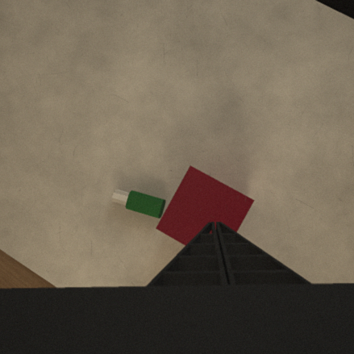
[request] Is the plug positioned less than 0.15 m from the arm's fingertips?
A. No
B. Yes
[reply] B.
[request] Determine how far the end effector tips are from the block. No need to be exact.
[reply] 0.03 m
